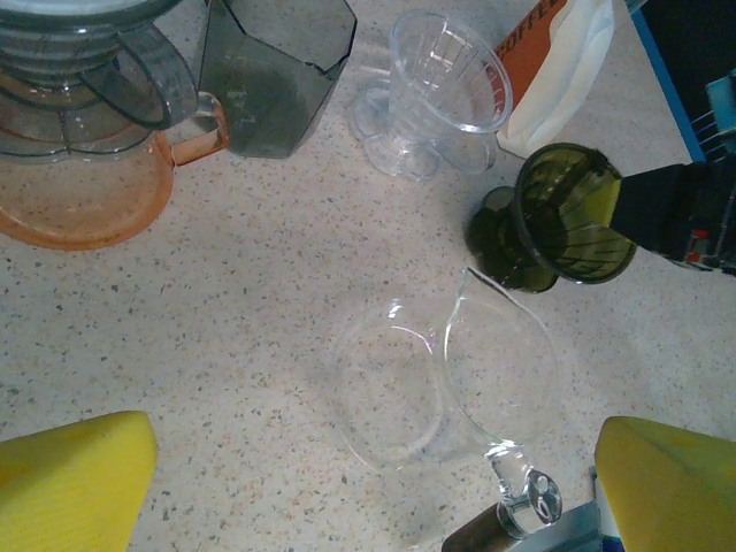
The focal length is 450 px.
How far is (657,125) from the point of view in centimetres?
62.3

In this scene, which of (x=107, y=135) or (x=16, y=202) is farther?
(x=16, y=202)

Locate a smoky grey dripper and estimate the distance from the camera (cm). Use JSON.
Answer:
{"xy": [104, 69], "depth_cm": 16.6}

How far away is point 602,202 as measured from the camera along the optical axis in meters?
0.329

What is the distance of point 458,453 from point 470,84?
0.283m

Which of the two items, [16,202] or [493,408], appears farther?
[493,408]

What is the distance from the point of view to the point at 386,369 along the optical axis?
31.1 centimetres

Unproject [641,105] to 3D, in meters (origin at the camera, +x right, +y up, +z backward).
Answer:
(0.384, 0.239, -0.622)

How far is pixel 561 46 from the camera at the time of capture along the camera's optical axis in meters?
0.395

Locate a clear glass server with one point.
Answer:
[442,380]

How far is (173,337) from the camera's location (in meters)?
0.257

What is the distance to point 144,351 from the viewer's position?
0.248 meters

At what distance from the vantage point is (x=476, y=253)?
385mm

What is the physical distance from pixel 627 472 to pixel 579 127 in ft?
1.752

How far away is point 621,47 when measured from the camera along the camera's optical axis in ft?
2.151

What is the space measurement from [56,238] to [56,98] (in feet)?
0.310

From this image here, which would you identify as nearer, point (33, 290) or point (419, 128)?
point (33, 290)

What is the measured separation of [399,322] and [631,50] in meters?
0.631

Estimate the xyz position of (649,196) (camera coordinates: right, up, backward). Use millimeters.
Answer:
(189, 53, -298)
